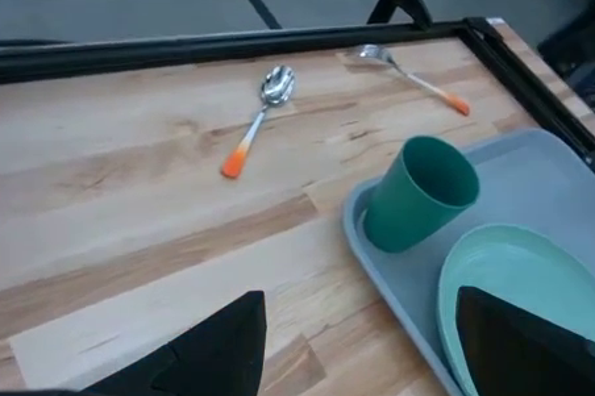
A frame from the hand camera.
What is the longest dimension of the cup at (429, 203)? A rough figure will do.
4 inches
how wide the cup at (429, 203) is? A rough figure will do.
3 inches
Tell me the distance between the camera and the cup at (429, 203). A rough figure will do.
14 inches
